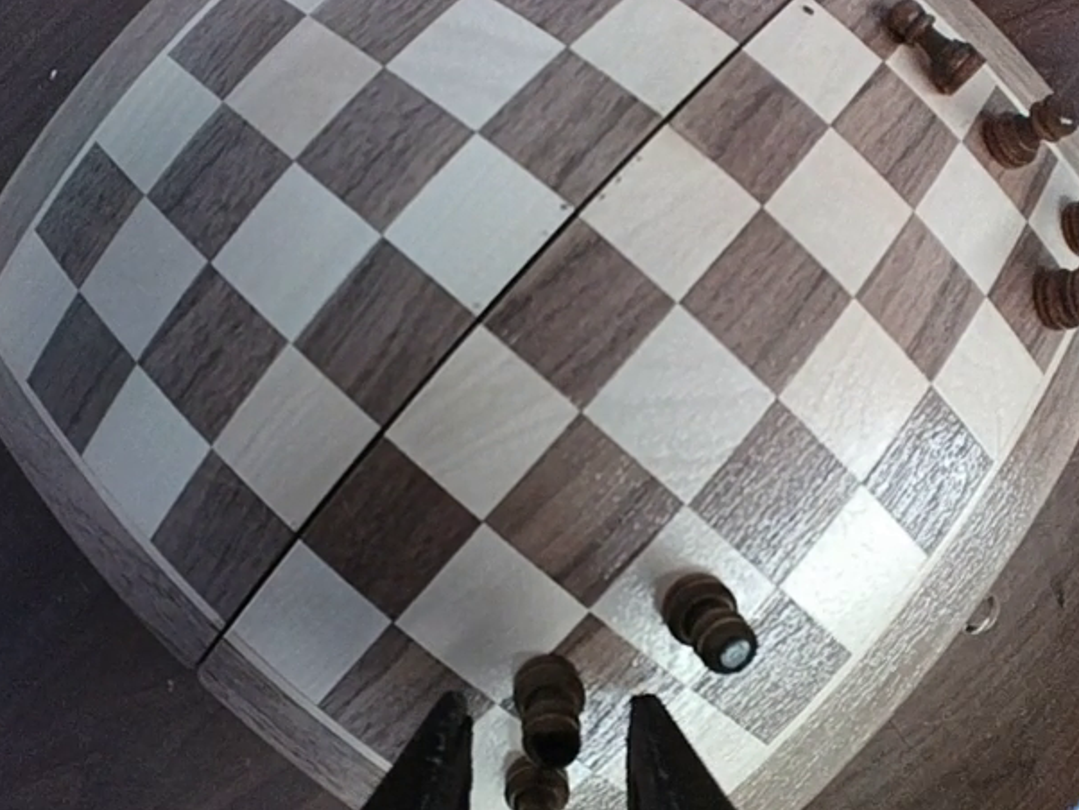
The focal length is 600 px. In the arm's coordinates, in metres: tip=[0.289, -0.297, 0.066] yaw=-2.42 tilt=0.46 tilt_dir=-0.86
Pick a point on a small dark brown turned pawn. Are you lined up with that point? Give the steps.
Small dark brown turned pawn: pixel (956, 60)
Where the gripper would land: (551, 689)
Offset right in the picture ≈ 0.103 m
Offset up in the picture ≈ 0.141 m
Picture right, in the arm's axes = (cos(yaw), sin(yaw)) = (cos(-2.42), sin(-2.42)) = (-0.751, -0.661)
Picture up, in the arm's axes = (-sin(yaw), cos(yaw)) = (0.661, -0.751)
Move = offset right * picture right + offset up * picture up = 0.103 * (-0.751, -0.661) + 0.141 * (0.661, -0.751) = (0.016, -0.174) m
Goal = tip + move = (0.289, -0.297) + (0.016, -0.174) = (0.305, -0.471) m
Length of the move = sqrt(0.016^2 + (-0.174)^2) = 0.175 m
Lined up (within 0.02 m)? 0.175 >= 0.02, so no
